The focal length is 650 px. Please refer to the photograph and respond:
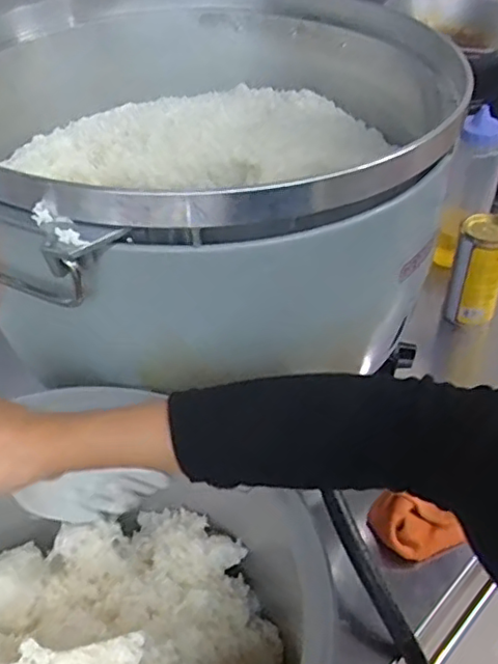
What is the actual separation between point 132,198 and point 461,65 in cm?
34.6

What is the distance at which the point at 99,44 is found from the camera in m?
0.728

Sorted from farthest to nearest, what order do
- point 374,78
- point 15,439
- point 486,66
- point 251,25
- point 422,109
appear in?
point 486,66 > point 251,25 > point 374,78 > point 422,109 > point 15,439

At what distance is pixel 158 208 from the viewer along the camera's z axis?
0.403 m

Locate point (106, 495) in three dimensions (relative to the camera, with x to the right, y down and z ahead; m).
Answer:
(-0.122, 0.140, 0.556)

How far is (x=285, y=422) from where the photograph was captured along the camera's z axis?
40.1cm

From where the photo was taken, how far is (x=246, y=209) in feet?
1.350

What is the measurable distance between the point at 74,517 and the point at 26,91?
451 mm

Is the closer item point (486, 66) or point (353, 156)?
point (353, 156)

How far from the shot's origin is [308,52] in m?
0.747

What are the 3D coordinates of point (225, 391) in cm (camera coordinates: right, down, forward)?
(-1.5, 3.8, 40.7)

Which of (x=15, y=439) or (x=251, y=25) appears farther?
(x=251, y=25)

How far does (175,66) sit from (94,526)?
53.9 centimetres

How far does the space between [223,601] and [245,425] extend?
0.211m

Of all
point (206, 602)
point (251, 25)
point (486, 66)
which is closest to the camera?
point (206, 602)

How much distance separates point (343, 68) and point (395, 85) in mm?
82

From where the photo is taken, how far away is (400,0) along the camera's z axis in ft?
4.430

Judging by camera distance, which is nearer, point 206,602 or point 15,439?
point 15,439

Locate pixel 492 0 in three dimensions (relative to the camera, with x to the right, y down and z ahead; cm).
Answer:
(47.1, -64.1, 124.6)

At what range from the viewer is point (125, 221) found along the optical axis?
16.22 inches

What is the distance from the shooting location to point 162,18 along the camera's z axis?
0.736 metres

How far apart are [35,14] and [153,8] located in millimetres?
178

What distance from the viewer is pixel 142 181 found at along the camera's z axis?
2.144 feet
